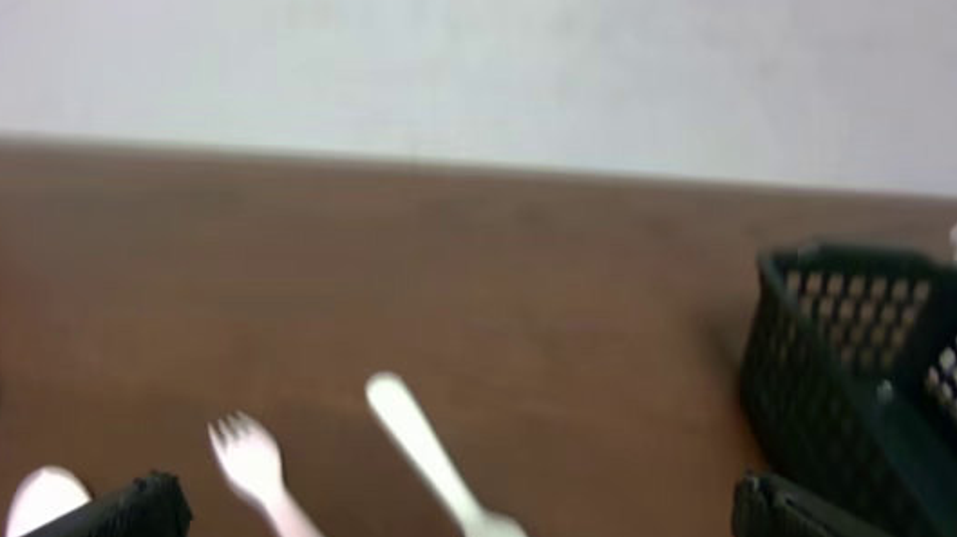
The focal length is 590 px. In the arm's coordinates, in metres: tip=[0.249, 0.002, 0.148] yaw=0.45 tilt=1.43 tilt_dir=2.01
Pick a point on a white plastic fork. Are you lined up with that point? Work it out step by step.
White plastic fork: at (246, 452)
Spot straight below the gripper: below the picture
Error right in the picture: about -0.094 m
Error up in the picture: about 0.138 m
Picture right, in the arm's axes = (cos(yaw), sin(yaw)) = (cos(0.45), sin(0.45)) = (0.900, 0.435)
Picture up, in the arm's axes = (-sin(yaw), cos(yaw)) = (-0.435, 0.900)
Move = error right * picture right + error up * picture up = -0.094 * (0.900, 0.435) + 0.138 * (-0.435, 0.900) = (-0.145, 0.083) m
Target = tip + move = (0.249, 0.002) + (-0.145, 0.083) = (0.104, 0.085) m
Length of the move = sqrt((-0.145)^2 + 0.083^2) = 0.167 m
Lined up (within 0.02 m)? 0.167 >= 0.02, so no
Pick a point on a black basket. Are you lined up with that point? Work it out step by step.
Black basket: at (887, 369)
Spot straight below the gripper: below the picture
Error right in the picture: about 0.269 m
Error up in the picture: about 0.207 m
Picture right, in the arm's axes = (cos(yaw), sin(yaw)) = (cos(0.45), sin(0.45)) = (0.900, 0.435)
Picture up, in the arm's axes = (-sin(yaw), cos(yaw)) = (-0.435, 0.900)
Move = error right * picture right + error up * picture up = 0.269 * (0.900, 0.435) + 0.207 * (-0.435, 0.900) = (0.152, 0.303) m
Target = tip + move = (0.249, 0.002) + (0.152, 0.303) = (0.401, 0.305) m
Length of the move = sqrt(0.152^2 + 0.303^2) = 0.339 m
Lined up (within 0.02 m)? 0.339 >= 0.02, so no
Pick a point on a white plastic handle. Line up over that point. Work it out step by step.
White plastic handle: at (397, 407)
Spot straight below the gripper: below the picture
Error right in the picture: about -0.023 m
Error up in the picture: about 0.177 m
Picture right, in the arm's axes = (cos(yaw), sin(yaw)) = (cos(0.45), sin(0.45)) = (0.900, 0.435)
Picture up, in the arm's axes = (-sin(yaw), cos(yaw)) = (-0.435, 0.900)
Move = error right * picture right + error up * picture up = -0.023 * (0.900, 0.435) + 0.177 * (-0.435, 0.900) = (-0.098, 0.149) m
Target = tip + move = (0.249, 0.002) + (-0.098, 0.149) = (0.151, 0.151) m
Length of the move = sqrt((-0.098)^2 + 0.149^2) = 0.178 m
Lined up to begin with (within 0.02 m)? 0.178 >= 0.02, so no
